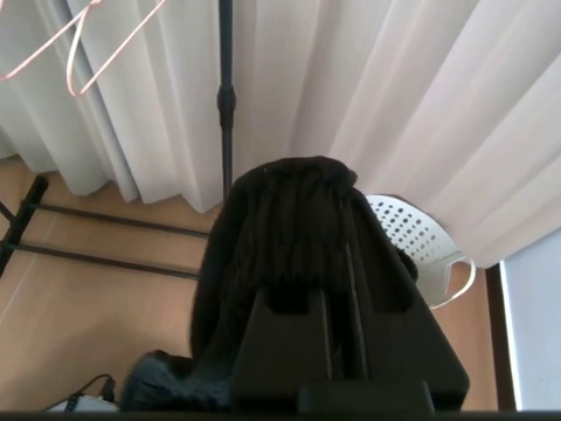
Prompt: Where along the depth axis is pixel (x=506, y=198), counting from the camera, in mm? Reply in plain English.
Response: Roughly 1081 millimetres.

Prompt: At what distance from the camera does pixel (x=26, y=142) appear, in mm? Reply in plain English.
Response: Roughly 1315 millimetres.

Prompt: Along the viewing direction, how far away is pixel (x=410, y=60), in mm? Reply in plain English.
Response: Looks like 776 millimetres.

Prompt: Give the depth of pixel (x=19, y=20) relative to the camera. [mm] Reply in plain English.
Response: The depth is 875 millimetres.

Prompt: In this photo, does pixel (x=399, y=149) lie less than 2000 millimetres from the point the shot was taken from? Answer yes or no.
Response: yes

